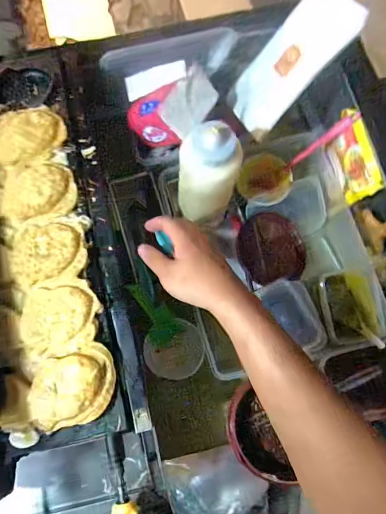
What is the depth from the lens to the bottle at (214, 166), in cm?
50.8
